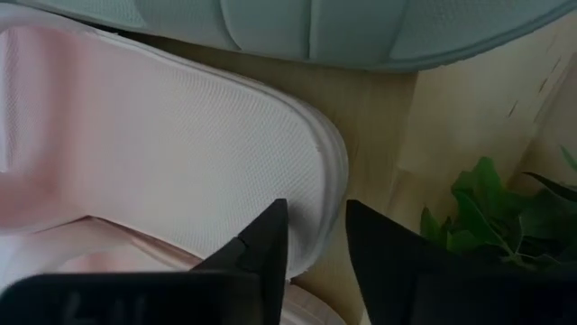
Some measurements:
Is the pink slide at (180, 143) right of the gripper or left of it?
My answer: left.
